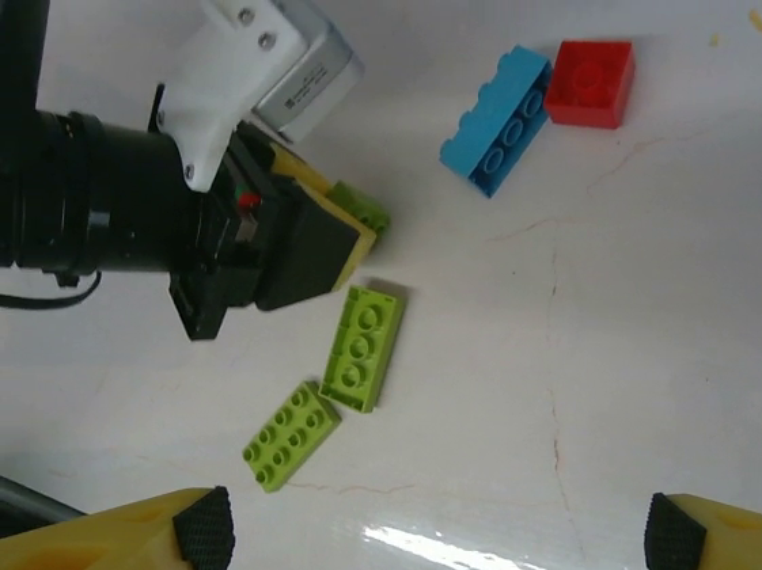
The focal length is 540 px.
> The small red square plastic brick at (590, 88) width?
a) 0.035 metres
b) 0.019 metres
a
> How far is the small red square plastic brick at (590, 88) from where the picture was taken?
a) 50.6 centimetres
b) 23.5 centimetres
b
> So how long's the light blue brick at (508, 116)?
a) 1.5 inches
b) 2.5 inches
b
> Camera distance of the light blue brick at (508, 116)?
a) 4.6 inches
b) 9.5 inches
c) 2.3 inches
b
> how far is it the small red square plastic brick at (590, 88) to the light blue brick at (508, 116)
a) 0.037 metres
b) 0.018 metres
a
